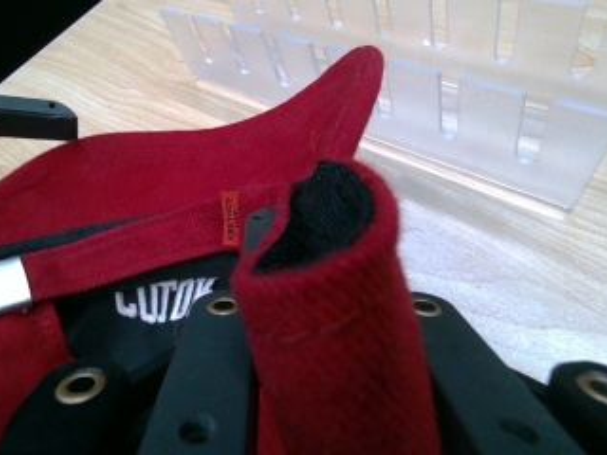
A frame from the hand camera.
Prompt: Where along the depth axis is the point at <253, 65>, counting from the camera? Answer in millimeters. Number only.
Response: 287

Prompt: Distance from camera to the point at <353, 436>: does it exceed 36 millimeters?
Response: Yes

Prompt: What's the depth to the point at <437, 105>? Answer in millimeters. Number only.
Response: 217

Prompt: How far is the point at <222, 95> to the point at <353, 436>? Answer in millimeters. Number only.
Response: 318

Prompt: how far is the point at <275, 52> from the point at <437, 105> in real life
Answer in millimeters. Number only.
Response: 108

Prompt: Find the distance between the point at <154, 124> and the camera. Answer in millimeters. Number only.
Response: 333

Prompt: From the camera's point of view, is the point at <222, 95> or the point at <275, 52> farther away?
Response: point at <222, 95>

